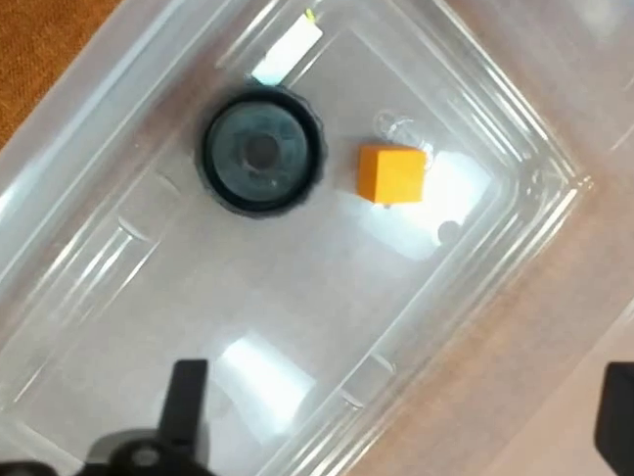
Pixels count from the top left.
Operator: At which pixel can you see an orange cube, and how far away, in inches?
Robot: x=392, y=176, 13.4 inches
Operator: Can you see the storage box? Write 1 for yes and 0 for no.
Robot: 1
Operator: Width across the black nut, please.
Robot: 2.3 inches
